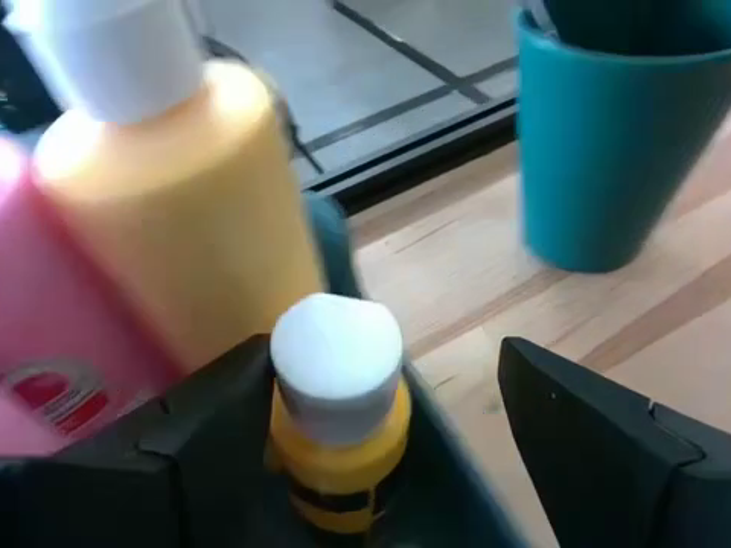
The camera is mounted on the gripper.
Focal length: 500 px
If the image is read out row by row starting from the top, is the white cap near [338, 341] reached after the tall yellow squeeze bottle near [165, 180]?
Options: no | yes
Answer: yes
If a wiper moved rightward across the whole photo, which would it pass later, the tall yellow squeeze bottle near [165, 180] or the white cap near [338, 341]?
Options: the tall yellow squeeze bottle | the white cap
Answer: the white cap
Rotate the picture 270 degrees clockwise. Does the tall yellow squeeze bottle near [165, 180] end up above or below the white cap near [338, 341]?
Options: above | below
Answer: below
